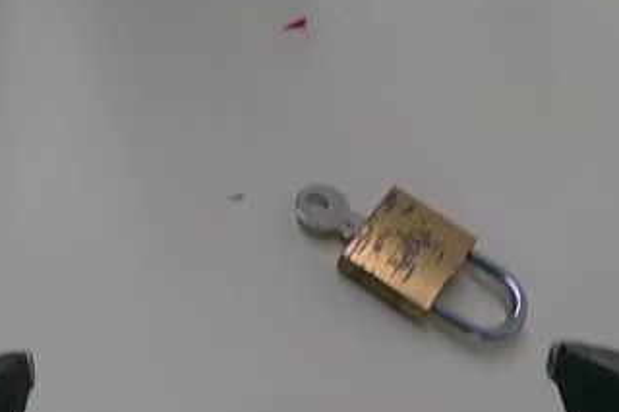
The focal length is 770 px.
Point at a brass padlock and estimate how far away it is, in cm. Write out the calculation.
Pixel: (405, 252)
Edge pixels: (306, 189), (522, 326)
Apparent size = √((522 − 306)² + (326 − 189)²) = 256 px
Real size ≈ 5.7 cm
Distance = focal length × real size / apparent size = 770 × 5.7 / 256 = 17.1 cm
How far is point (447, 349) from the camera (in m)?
0.166
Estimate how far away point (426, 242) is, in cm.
16.8
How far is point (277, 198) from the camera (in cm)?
17.9
